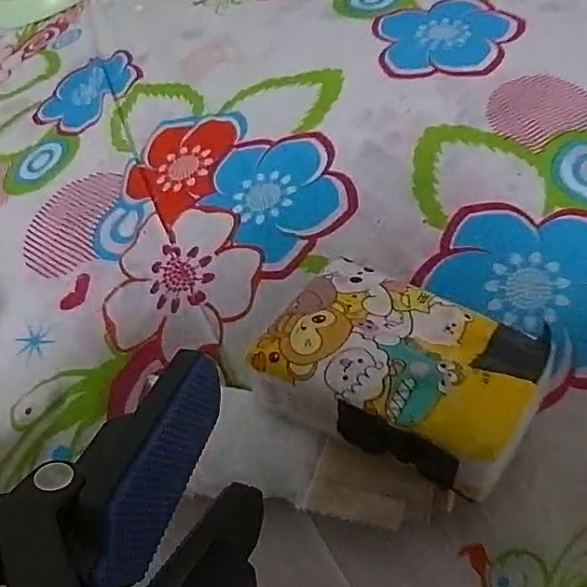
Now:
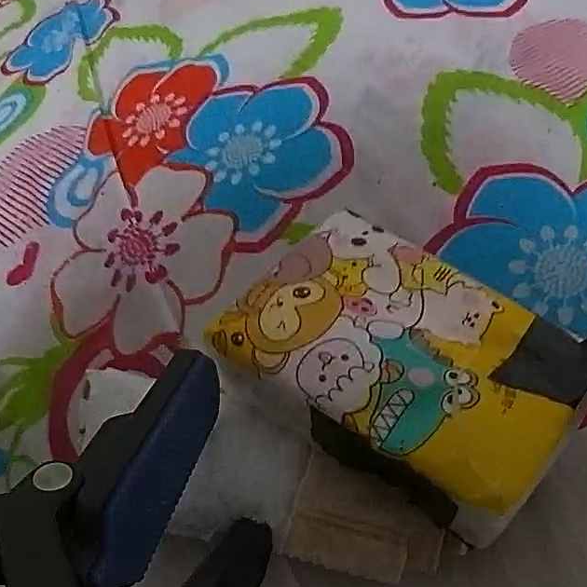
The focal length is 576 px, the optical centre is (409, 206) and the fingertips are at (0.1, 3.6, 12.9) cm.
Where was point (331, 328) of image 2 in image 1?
[346, 342]
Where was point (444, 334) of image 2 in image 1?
[431, 339]
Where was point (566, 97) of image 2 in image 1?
[534, 145]
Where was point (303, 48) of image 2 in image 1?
[310, 106]
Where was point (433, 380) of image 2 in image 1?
[428, 369]
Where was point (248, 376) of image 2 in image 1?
[281, 384]
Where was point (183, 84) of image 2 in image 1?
[207, 137]
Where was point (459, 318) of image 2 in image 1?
[441, 328]
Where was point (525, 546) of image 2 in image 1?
[501, 501]
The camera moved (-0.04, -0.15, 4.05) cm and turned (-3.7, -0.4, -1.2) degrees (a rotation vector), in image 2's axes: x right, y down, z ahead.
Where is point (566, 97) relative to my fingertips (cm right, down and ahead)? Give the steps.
Match in image 1: (534, 145)
Lens distortion: too large to triangulate
Estimated depth ≈ 20.1 cm
Right of the camera ≈ 5.7 cm
Down from the camera ≈ -4.0 cm
Offset = (right, down, depth) − fingertips = (5.7, -4.0, 20.1) − (0.1, 3.6, 12.9) = (5.6, -7.6, 7.2) cm
If I closed now, would that point be between the fingertips? no
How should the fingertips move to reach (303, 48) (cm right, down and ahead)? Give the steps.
Match in image 1: (310, 106)
Lens distortion: too large to triangulate
Estimated depth ≈ 23.1 cm
Right of the camera ≈ -4.4 cm
Down from the camera ≈ -6.6 cm
Offset = (right, down, depth) − fingertips = (-4.4, -6.6, 23.1) − (0.1, 3.6, 12.9) = (-4.5, -10.2, 10.2) cm
If I closed now, would that point be between the fingertips? no
